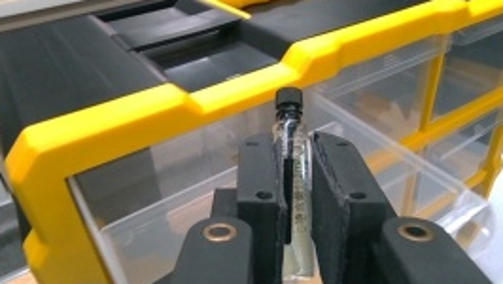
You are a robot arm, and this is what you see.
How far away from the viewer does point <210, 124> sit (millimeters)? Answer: 200 millimeters
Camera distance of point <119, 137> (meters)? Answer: 0.159 meters
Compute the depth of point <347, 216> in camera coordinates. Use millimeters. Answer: 76 millimeters
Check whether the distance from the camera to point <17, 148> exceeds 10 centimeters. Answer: yes
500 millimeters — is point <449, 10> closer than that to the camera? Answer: yes
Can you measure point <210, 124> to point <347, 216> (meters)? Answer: 0.131 meters
